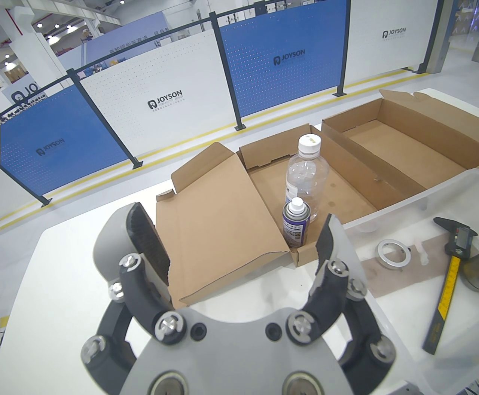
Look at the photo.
Query: The white cap at [310, 143] less wide than 19 millimeters? Answer yes or no.
Result: No.
Query: The brown cardboard box at [220, 226] and the small spray can: which one is nearer to the camera? Use a full sentence.
Result: In the depth comparison of the brown cardboard box at [220, 226] and the small spray can, the closer one is the small spray can.
